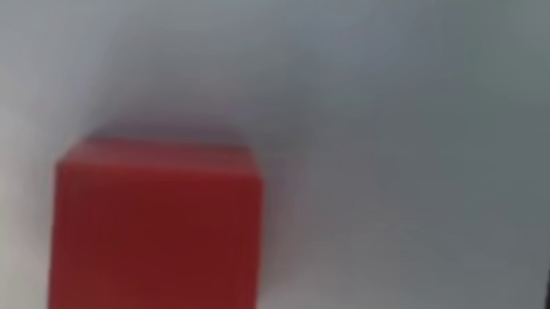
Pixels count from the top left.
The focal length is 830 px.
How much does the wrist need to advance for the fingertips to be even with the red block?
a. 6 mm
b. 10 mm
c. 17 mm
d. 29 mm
d
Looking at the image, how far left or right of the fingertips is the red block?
Left 12 mm.
